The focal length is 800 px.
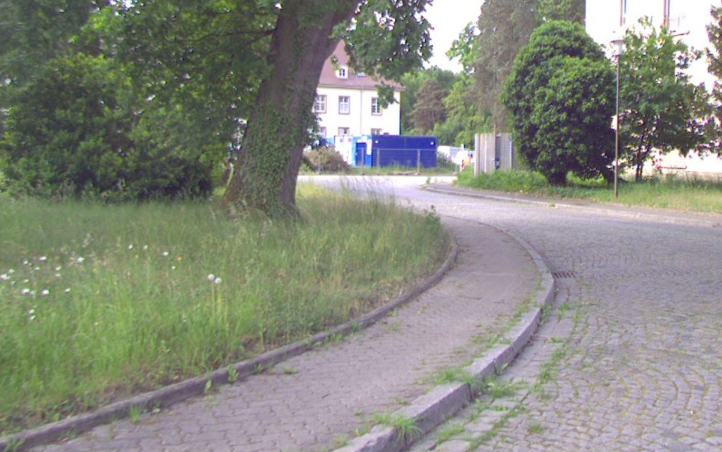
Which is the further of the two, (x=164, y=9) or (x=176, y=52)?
(x=176, y=52)

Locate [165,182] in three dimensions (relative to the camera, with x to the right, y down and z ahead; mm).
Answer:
(-4623, -997, 19343)

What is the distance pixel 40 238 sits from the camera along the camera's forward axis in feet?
32.5

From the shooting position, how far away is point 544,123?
29.9 m

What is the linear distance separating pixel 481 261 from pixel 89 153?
11208mm

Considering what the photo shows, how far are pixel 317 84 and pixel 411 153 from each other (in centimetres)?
5312

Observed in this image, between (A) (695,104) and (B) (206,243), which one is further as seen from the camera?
(A) (695,104)

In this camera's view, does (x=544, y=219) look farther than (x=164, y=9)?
Yes

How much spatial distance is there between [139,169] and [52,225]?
25.7 ft

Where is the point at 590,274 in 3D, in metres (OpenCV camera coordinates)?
(3.22, 0.66, 11.13)

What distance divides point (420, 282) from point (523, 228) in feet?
29.7

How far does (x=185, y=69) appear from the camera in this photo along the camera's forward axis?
15.9 metres

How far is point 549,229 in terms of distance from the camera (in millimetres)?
16789

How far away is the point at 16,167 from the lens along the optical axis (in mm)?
19714

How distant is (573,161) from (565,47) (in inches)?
180

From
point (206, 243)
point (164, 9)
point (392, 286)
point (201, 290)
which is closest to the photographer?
point (201, 290)

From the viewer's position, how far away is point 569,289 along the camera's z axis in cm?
972

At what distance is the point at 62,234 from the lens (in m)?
9.59

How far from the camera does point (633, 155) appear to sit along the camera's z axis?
110 ft

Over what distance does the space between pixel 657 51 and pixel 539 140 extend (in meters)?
5.70

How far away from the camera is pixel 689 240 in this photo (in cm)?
1461

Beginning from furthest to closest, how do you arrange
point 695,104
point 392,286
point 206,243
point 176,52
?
point 695,104
point 176,52
point 206,243
point 392,286

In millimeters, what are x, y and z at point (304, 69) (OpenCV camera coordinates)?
(-964, -2602, 13698)
